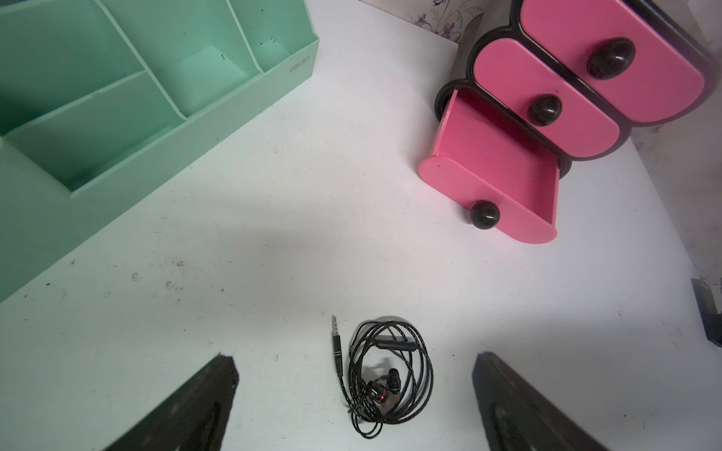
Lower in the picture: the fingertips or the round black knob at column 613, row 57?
In the picture, the fingertips appear lower than the round black knob at column 613, row 57.

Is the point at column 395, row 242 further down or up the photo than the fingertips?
The point at column 395, row 242 is further up in the photo.

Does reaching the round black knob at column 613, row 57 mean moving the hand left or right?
The round black knob at column 613, row 57? right.

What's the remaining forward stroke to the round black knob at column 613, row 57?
Roughly 0.184 m ahead of the tips.

